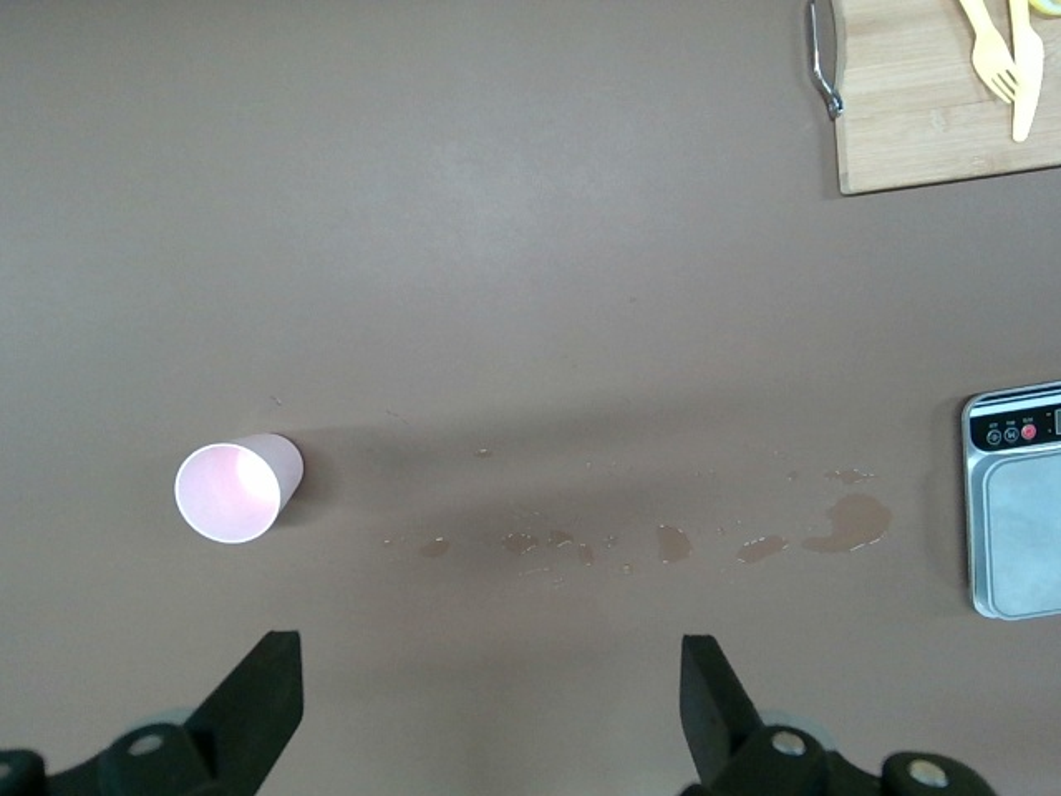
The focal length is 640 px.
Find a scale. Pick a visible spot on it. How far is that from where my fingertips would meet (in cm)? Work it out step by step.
Where the fingertips would meet: pixel (495, 648), depth ≈ 16.4 cm
Scale: pixel (1012, 427), depth ≈ 53.3 cm
Ahead = object depth - fingertip depth = 53.3 - 16.4 = 36.9 cm
Right of the fingertips ≈ 40.9 cm
Down from the fingertips ≈ -4.4 cm
Distance = sqrt(ahead^2 + right^2 + down^2) = sqrt(36.9^2 + 40.9^2 + (-4.4)^2) = 55.3 cm
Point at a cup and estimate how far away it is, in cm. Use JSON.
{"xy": [234, 488], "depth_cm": 53.1}
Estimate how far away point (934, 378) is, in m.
0.546
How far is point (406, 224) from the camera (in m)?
0.517
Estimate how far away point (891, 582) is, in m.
0.579
